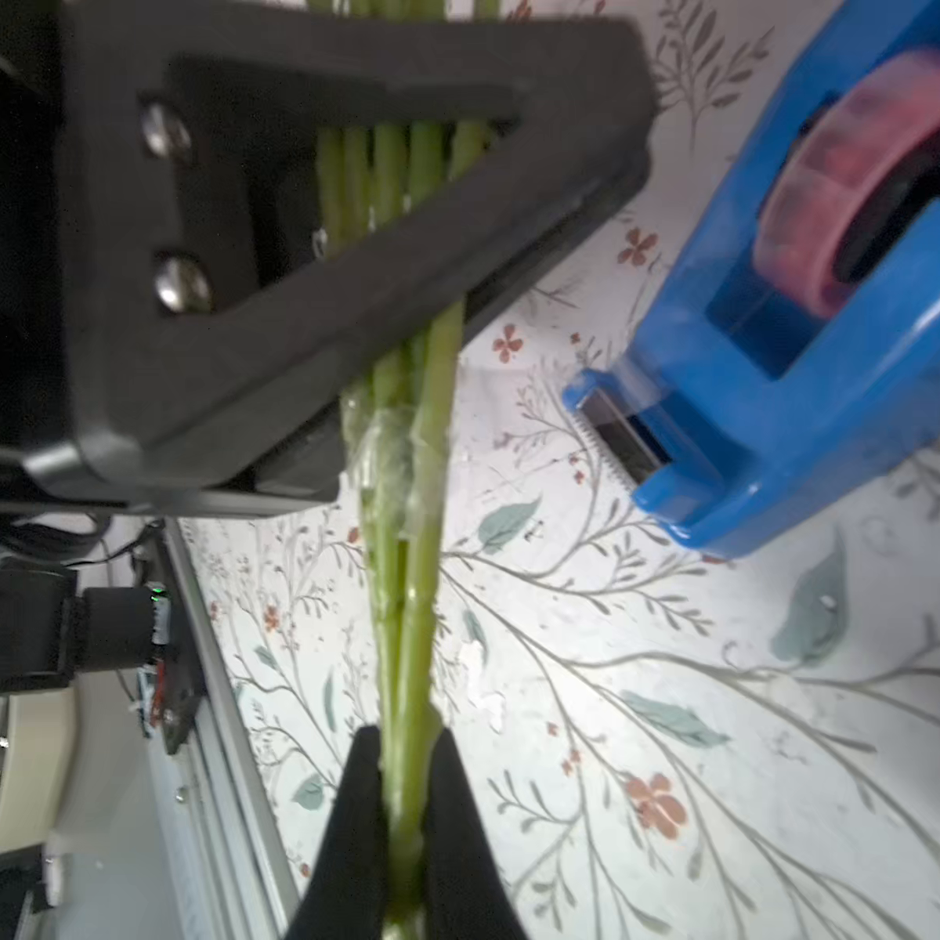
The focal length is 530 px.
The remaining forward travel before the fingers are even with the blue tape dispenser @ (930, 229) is 26 mm.
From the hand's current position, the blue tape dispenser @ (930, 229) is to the right.
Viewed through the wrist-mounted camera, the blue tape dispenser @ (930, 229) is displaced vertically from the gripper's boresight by 81 mm up.
